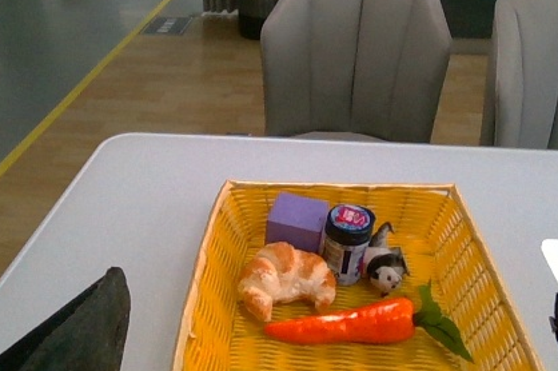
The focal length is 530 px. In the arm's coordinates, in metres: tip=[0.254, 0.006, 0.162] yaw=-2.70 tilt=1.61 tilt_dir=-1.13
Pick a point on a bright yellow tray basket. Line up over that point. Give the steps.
Bright yellow tray basket: pixel (198, 347)
Where the gripper would land: below the picture
Error right in the picture ≈ -0.073 m
Error up in the picture ≈ 0.245 m
Picture right, in the arm's axes = (cos(yaw), sin(yaw)) = (cos(-2.70), sin(-2.70)) = (-0.904, -0.427)
Picture up, in the arm's axes = (-sin(yaw), cos(yaw)) = (0.427, -0.904)
Move = error right · picture right + error up · picture up = -0.073 · (-0.904, -0.427) + 0.245 · (0.427, -0.904) = (0.171, -0.190) m
Target = tip + move = (0.254, 0.006) + (0.171, -0.190) = (0.425, -0.184) m
Distance to move = √(0.171² + (-0.190)²) = 0.256 m
Lined up to begin with (within 0.02 m)? 0.256 ≥ 0.02, so no
